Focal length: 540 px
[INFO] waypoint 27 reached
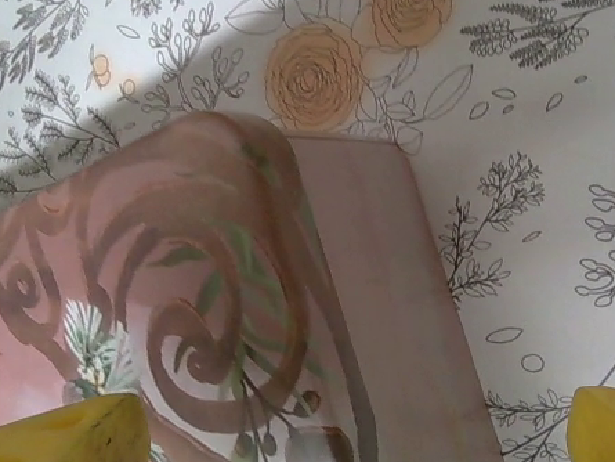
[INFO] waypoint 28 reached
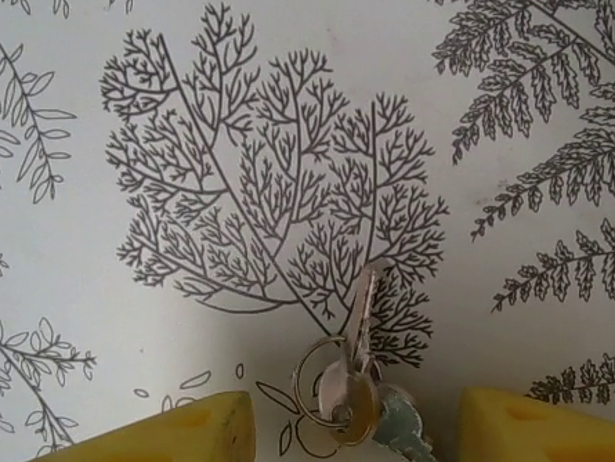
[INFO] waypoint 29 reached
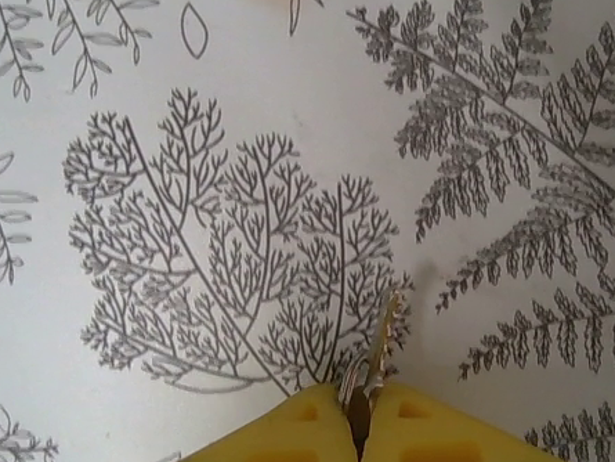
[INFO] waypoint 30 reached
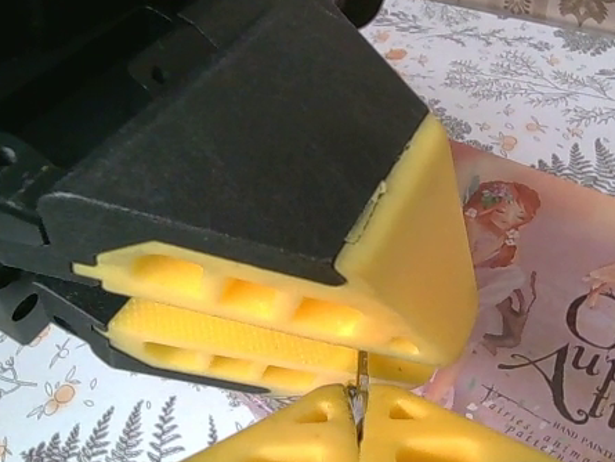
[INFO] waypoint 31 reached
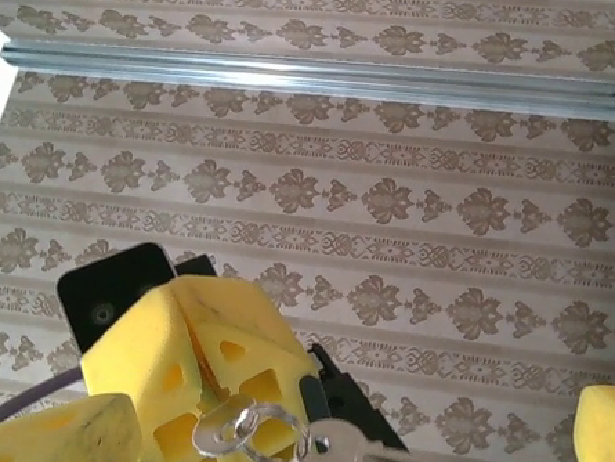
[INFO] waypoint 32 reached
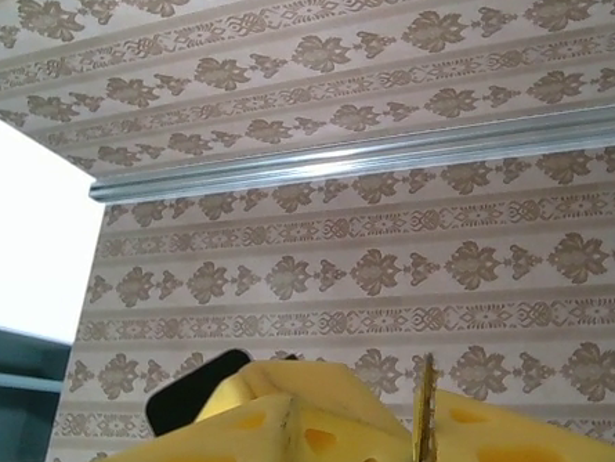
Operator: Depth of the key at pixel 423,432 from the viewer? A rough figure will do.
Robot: 86 mm.
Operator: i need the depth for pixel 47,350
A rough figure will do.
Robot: 3020 mm.
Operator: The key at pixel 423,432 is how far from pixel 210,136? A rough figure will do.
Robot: 785 mm.
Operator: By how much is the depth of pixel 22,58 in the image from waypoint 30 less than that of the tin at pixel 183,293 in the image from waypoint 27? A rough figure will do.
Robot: 28 mm.
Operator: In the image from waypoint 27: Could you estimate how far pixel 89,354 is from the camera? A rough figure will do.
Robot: 127 mm.
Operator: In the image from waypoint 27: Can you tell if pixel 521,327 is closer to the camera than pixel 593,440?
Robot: No.
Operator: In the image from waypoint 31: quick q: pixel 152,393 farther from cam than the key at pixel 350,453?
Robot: No.
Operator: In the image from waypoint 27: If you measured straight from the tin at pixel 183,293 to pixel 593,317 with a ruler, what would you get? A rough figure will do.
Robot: 112 mm.
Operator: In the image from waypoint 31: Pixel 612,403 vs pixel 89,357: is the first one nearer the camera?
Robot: Yes.
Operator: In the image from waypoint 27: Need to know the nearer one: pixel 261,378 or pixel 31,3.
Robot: Pixel 261,378.
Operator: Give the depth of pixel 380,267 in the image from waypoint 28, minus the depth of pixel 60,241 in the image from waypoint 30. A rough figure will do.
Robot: 22 mm.
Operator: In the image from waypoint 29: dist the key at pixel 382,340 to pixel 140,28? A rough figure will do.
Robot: 69 mm.
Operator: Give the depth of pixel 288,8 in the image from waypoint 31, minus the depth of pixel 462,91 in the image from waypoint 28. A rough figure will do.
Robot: 613 mm.
